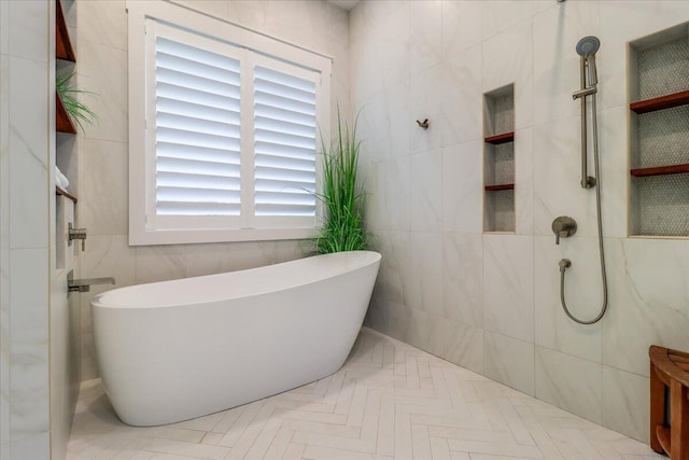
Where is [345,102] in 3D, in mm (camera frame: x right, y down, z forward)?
(5, -1203, 3189)

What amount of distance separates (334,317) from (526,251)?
112 cm

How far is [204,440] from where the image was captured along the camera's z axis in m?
1.46

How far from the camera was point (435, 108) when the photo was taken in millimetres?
2354

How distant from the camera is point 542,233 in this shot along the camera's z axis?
175 centimetres

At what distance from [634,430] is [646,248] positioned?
78 centimetres

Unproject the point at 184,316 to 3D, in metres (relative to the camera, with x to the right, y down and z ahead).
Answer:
(-0.70, 0.38, 1.47)

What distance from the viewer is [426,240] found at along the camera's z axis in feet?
7.98

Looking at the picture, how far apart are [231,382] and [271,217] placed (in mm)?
1377

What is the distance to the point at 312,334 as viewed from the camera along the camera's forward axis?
1.88 m

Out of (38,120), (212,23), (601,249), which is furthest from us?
(212,23)

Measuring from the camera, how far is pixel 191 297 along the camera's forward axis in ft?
7.00

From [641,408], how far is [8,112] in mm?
2515

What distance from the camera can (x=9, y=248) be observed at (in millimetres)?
981

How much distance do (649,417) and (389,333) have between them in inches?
65.8

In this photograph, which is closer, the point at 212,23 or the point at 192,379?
the point at 192,379

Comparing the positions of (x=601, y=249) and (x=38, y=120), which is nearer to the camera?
(x=38, y=120)

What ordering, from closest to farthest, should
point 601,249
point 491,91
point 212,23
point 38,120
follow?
1. point 38,120
2. point 601,249
3. point 491,91
4. point 212,23

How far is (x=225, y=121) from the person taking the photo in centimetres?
249

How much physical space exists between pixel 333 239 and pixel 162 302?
1322 mm

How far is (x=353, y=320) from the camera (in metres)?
2.10

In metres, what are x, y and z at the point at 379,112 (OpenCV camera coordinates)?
(0.30, -1.00, 2.87)

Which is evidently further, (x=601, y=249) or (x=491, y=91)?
(x=491, y=91)
